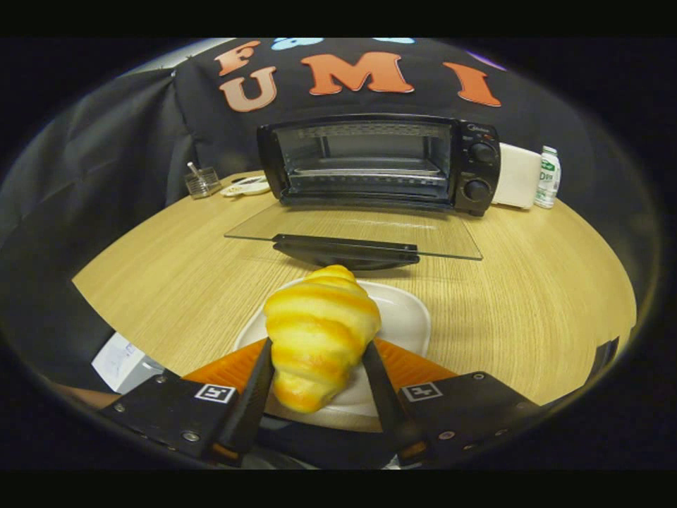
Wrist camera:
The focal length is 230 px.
Prompt: What's the camera depth reading for pixel x=484, y=330? Roughly is fine.
Response: Its depth is about 162 millimeters.

Prompt: What's the camera depth reading for the croissant at pixel x=320, y=335? Roughly is fine.
Response: Its depth is about 116 millimeters.

Prompt: What's the camera depth reading for the plate at pixel x=406, y=317? Roughly is fine.
Response: Its depth is about 187 millimeters.

Prompt: What's the camera depth reading for pixel x=297, y=254? Roughly is fine.
Response: Its depth is about 260 millimeters.

Prompt: What's the camera depth reading for pixel x=458, y=275? Roughly is fine.
Response: Its depth is about 232 millimeters.

Prompt: What's the camera depth reading for pixel x=405, y=238? Roughly is fine.
Response: Its depth is about 312 millimeters.

Prompt: Quick one: depth of pixel x=335, y=256? Roughly is fine.
Response: Looks like 243 millimeters.

